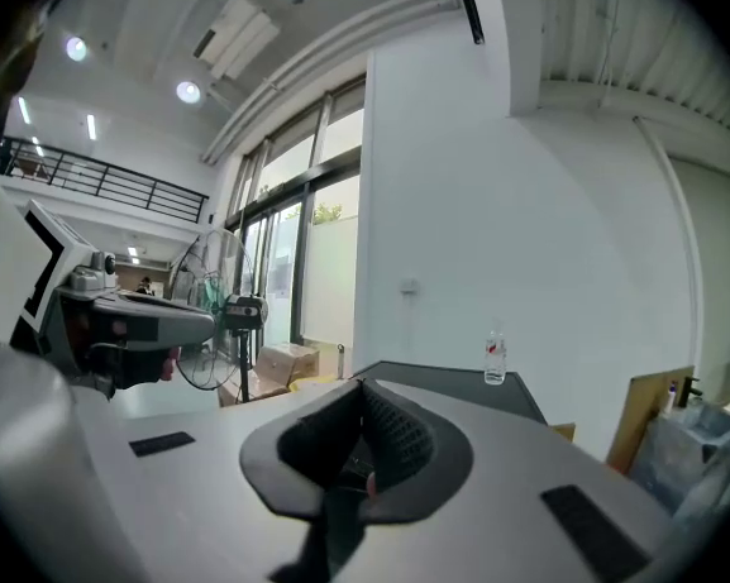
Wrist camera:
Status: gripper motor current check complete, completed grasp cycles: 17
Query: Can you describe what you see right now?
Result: I see my black gripper fingers over a grey surface, with a clear bottle on a dark table by a white wall, and a fan, cardboard boxes and tall windows further back in a large room.
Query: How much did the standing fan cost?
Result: I can't tell the fan's price from what I see.
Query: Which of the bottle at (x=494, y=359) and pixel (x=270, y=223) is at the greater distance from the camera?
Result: The more distant is pixel (x=270, y=223).
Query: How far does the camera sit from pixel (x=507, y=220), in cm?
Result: Its depth is about 90 centimetres.
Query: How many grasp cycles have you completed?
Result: I have completed 17 grasp cycles.
